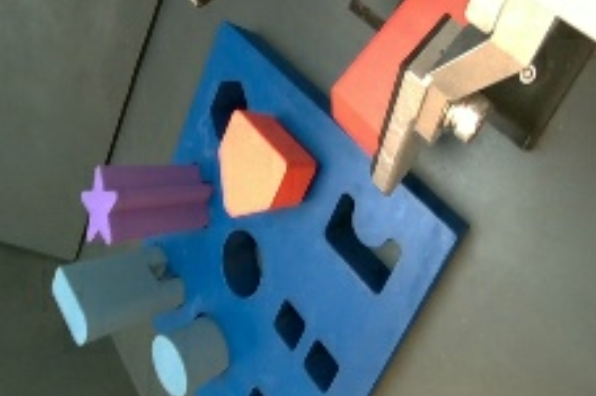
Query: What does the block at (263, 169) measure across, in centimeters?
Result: Close to 6.1 cm.
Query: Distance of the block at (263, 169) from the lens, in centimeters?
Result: Somewhere near 27.3 cm.
